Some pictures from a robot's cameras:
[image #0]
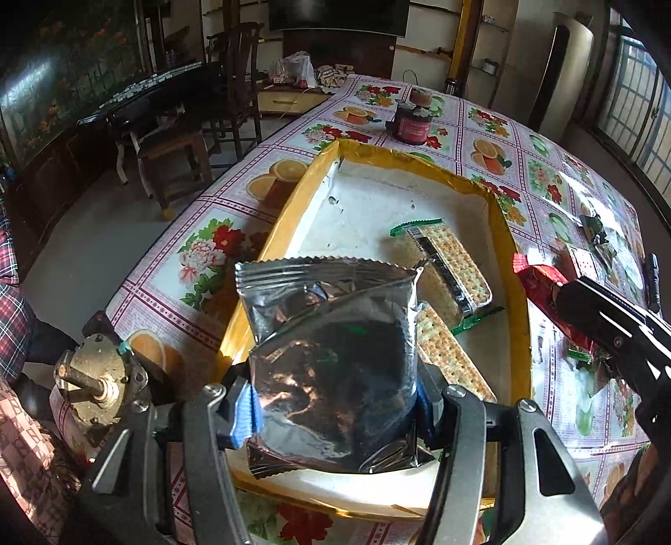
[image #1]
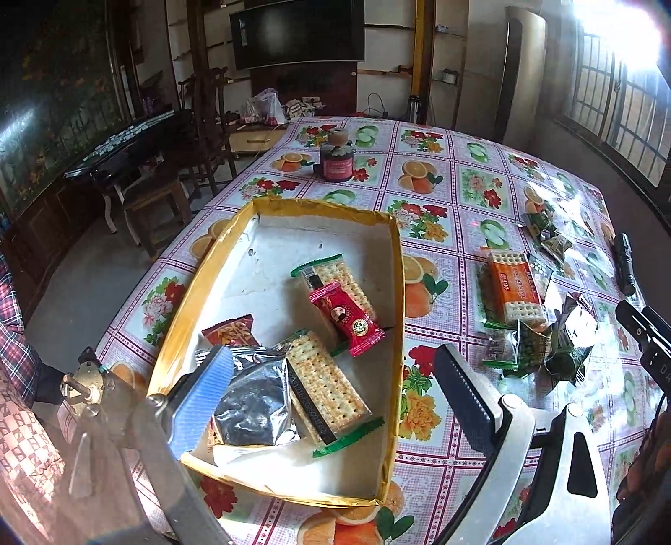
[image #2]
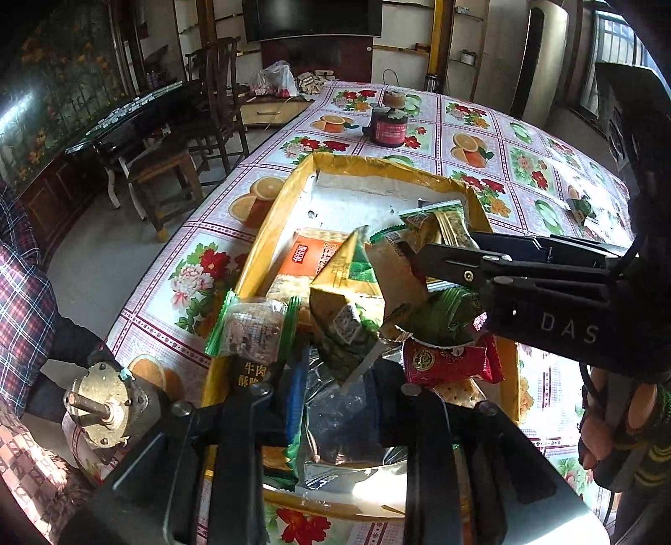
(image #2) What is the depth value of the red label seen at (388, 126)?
32.7 centimetres
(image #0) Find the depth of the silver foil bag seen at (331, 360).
8.1 centimetres
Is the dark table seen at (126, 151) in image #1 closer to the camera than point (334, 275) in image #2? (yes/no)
no
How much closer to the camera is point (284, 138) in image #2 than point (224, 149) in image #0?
126.4 centimetres
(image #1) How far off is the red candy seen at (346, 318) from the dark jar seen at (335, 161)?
28.6 centimetres
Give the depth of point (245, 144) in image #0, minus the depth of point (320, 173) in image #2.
130.8 centimetres
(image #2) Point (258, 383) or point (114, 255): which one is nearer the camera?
point (258, 383)
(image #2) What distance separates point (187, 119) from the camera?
122.3 centimetres
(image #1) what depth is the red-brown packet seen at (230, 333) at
19.8 centimetres
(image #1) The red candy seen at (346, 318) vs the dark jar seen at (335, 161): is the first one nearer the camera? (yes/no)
yes
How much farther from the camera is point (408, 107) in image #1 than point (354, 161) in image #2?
148.3 centimetres
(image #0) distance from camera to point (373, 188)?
26.2 centimetres
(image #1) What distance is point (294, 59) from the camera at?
166.0 centimetres
